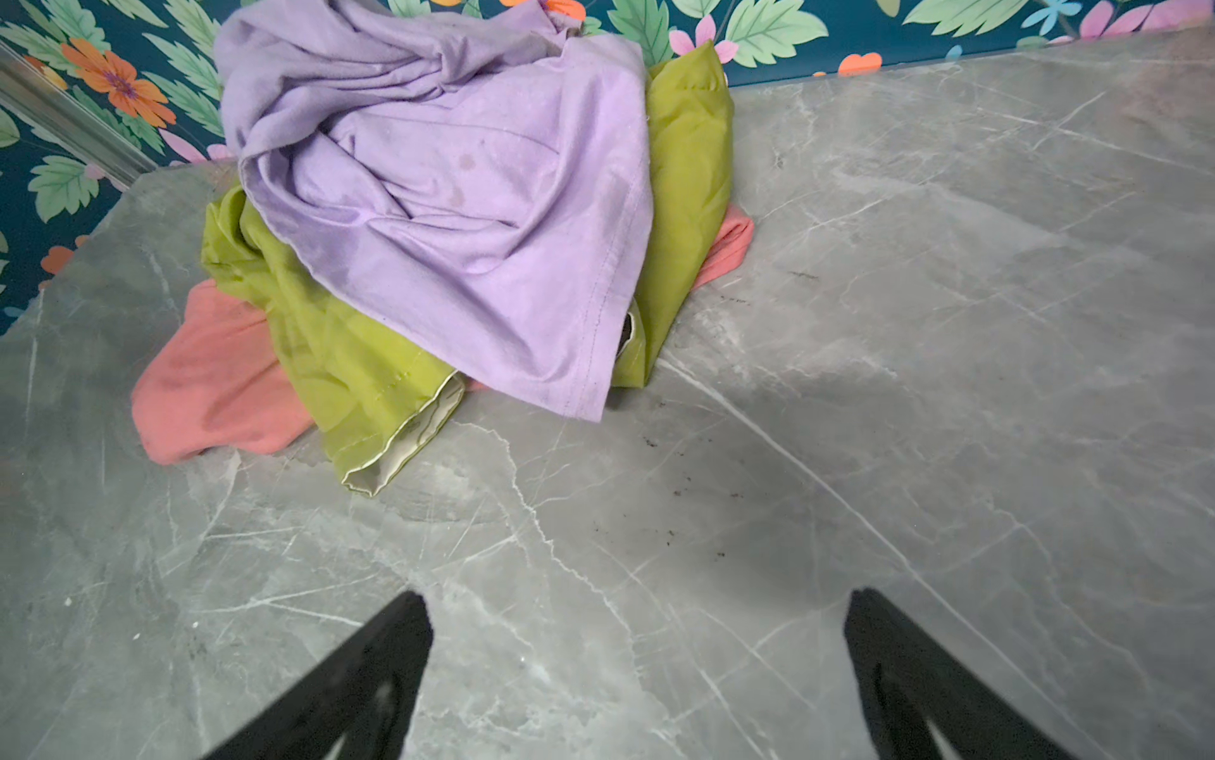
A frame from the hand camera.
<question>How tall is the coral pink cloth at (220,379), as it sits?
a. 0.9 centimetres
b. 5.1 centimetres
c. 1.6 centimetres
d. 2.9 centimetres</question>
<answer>b</answer>
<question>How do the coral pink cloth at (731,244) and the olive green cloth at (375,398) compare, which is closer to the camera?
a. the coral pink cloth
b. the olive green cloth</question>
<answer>b</answer>
